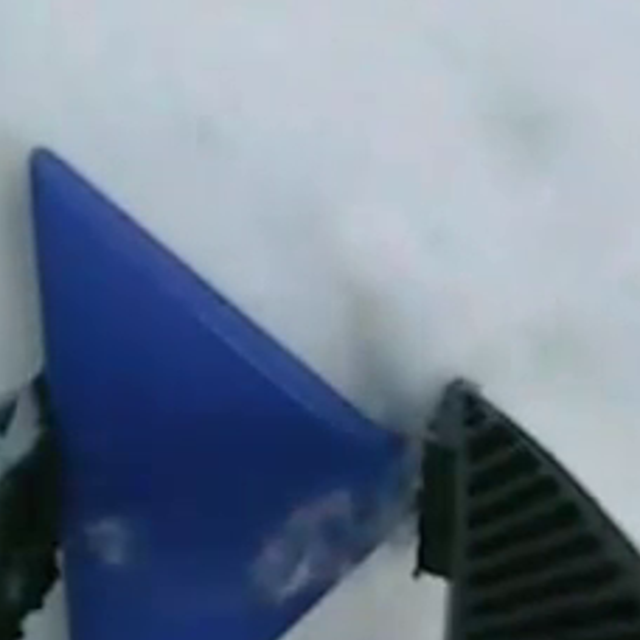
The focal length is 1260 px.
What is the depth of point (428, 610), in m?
0.13
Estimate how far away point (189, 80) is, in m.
0.11
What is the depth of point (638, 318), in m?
0.12
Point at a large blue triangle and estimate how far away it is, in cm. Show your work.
Pixel: (228, 484)
Edge pixels: (63, 475), (404, 444)
Size in the image = √((404 − 63)² + (475 − 444)²) = 342 px
Real size ≈ 3.2 cm
Depth = focal length × real size ÷ size in the image = 1260 × 3.2 ÷ 342 = 11.8 cm
